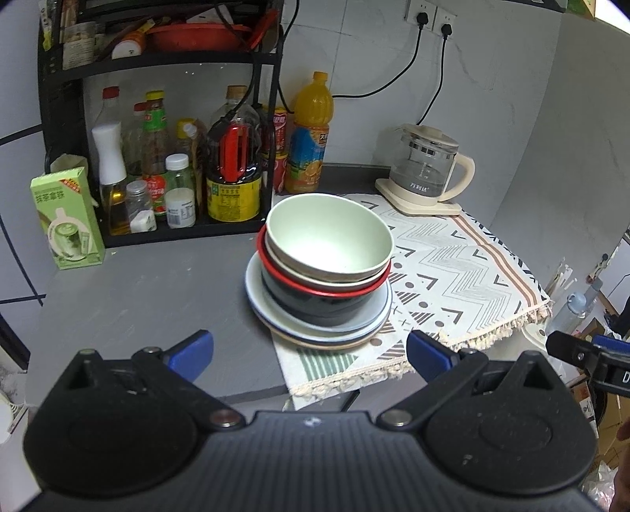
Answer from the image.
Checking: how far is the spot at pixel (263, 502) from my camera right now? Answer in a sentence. It's roughly 3.7 cm from the lens.
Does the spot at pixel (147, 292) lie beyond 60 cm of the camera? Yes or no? No
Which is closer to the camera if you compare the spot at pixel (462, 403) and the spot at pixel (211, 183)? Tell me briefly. Should be the spot at pixel (462, 403).
